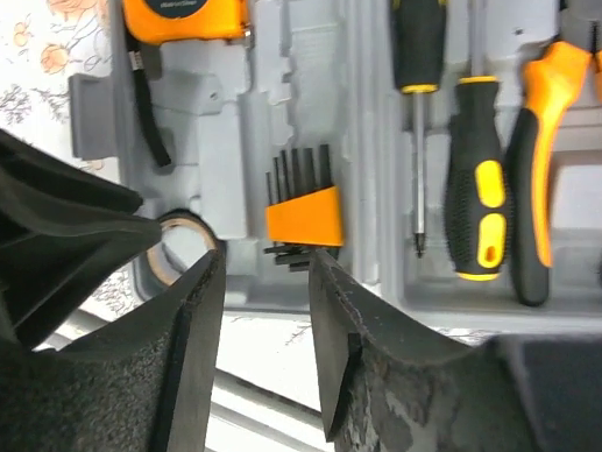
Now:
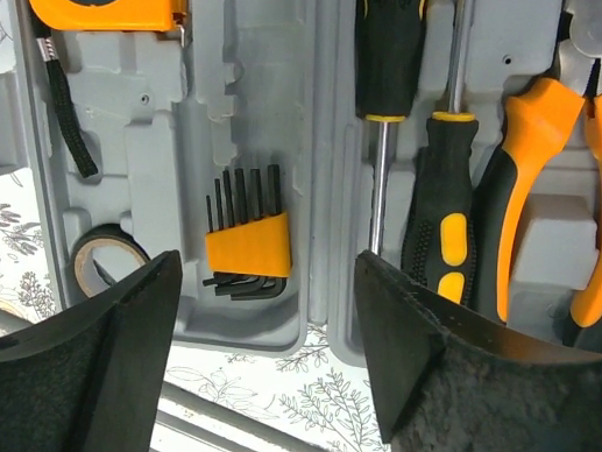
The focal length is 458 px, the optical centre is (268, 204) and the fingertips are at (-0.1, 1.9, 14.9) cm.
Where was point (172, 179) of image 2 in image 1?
[237, 159]
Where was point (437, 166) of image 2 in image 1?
[467, 122]
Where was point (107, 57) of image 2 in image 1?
[185, 61]
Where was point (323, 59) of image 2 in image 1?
[363, 44]
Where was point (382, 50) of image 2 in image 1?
[412, 32]
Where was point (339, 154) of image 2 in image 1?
[382, 120]
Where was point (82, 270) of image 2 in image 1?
[154, 254]
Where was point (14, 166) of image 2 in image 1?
[104, 156]
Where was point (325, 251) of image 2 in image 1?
[374, 213]
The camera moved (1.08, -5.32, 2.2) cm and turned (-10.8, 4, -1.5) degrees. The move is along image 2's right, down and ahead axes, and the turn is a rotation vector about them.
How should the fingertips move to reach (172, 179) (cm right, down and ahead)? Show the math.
Match in image 1: (237, 159)
Lens distortion: small
Corrected for the turn = (237, 159) rotated by (10.8, -4, 1.5) degrees = (205, 67)
Parallax in y = 67 - 179 = -112 px
Pixels from centre = 67 - 204 = -137 px
Depth = (focal length × move down - pixels from centre × move ahead) / parallax = (458 × (-5.32) - (-137) × 2.2) / (-112) = (-2436.56 - (-301.4)) / (-112) = -2135.16 / (-112) = 19.1 cm
Right of the camera = (x - centre x) × depth / focal length = (172 - 268) × 19.1 / 458 = -4.0 cm
Down from the camera = (y - centre y) × depth / focal length = (179 - 204) × 19.1 / 458 = -1.0 cm
Offset = (right, down, depth) - fingertips = (-4.0, -1.0, 19.1) - (-0.1, 1.9, 14.9) = (-3.9, -2.9, 4.2) cm
Between the fingers? no
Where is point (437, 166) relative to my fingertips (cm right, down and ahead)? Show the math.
Match in image 1: (467, 122)
Lens distortion: small
Corrected for the turn = (467, 122) rotated by (10.8, -4, 1.5) degrees = (442, 37)
Parallax in y = 37 - 166 = -129 px
Pixels from centre = 37 - 204 = -167 px
Depth = (focal length × move down - pixels from centre × move ahead) / parallax = (458 × (-5.32) - (-167) × 2.2) / (-129) = (-2436.56 - (-367.4)) / (-129) = -2069.16 / (-129) = 16.0 cm
Right of the camera = (x - centre x) × depth / focal length = (437 - 268) × 16.0 / 458 = 5.9 cm
Down from the camera = (y - centre y) × depth / focal length = (166 - 204) × 16.0 / 458 = -1.3 cm
Offset = (right, down, depth) - fingertips = (5.9, -1.3, 16.0) - (-0.1, 1.9, 14.9) = (6.0, -3.2, 1.1) cm
Between the fingers? no
